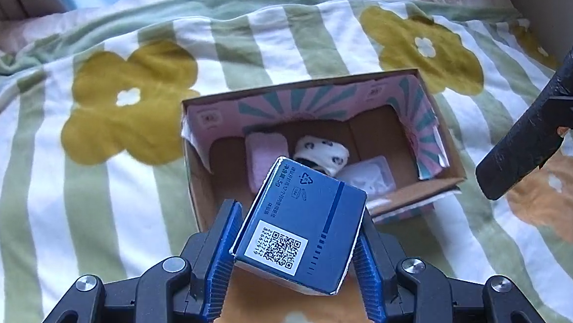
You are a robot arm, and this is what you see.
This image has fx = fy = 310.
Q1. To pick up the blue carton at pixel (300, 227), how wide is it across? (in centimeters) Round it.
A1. 3 cm

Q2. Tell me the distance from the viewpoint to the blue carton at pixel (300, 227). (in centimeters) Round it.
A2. 9 cm

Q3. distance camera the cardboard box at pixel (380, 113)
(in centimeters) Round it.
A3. 47 cm

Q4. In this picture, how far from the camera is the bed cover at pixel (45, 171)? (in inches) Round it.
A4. 14 in

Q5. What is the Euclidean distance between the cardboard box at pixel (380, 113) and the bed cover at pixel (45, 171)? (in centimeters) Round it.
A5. 54 cm

